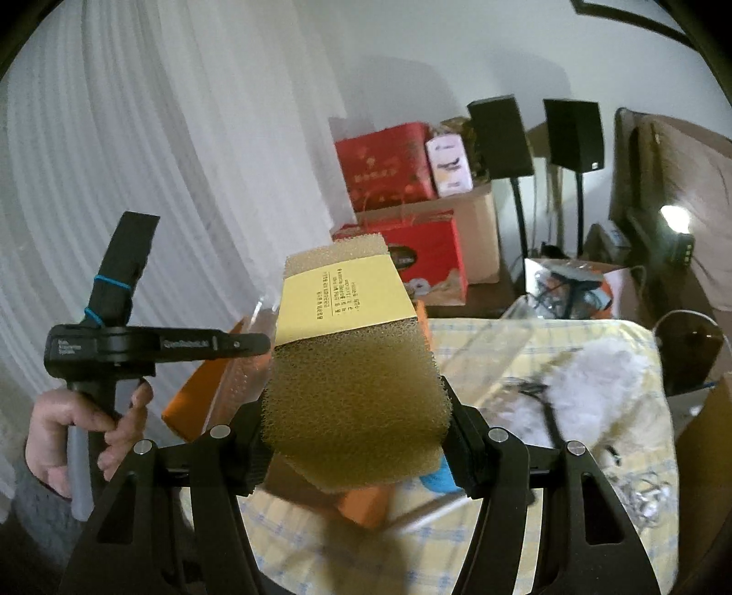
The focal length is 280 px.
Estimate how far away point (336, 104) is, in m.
0.75
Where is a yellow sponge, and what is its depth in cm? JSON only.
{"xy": [352, 389], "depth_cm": 8.6}
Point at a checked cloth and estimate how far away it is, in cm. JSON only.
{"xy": [540, 334], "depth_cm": 32.6}
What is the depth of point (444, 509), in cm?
19.4
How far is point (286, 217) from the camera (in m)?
0.54
